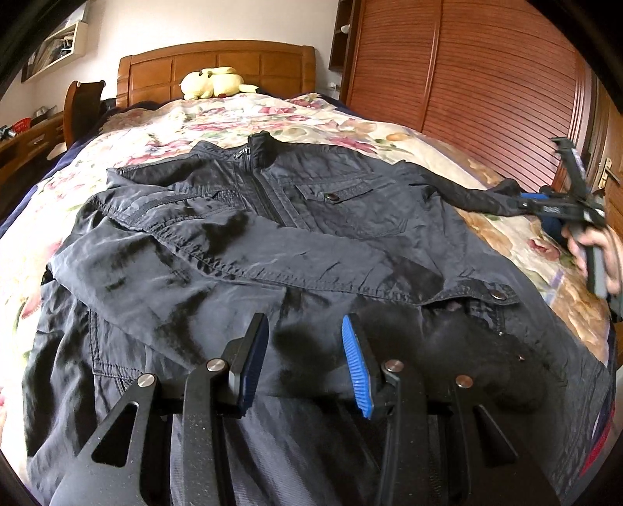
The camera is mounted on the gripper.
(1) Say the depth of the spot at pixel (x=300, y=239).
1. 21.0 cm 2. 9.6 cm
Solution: 1
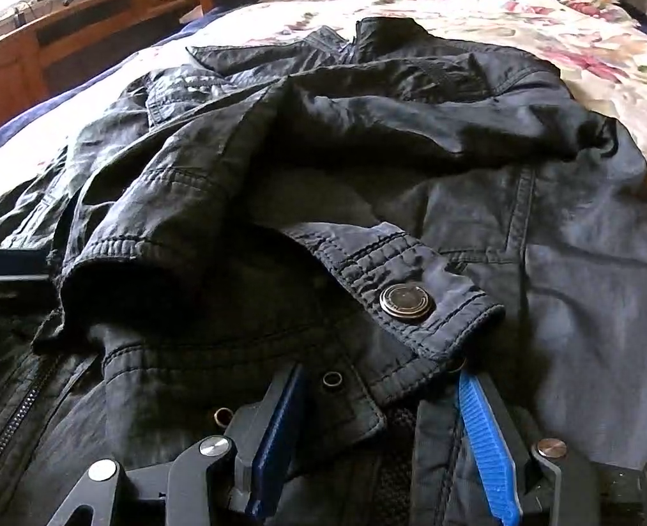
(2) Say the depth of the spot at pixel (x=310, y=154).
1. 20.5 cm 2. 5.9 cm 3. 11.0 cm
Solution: 1
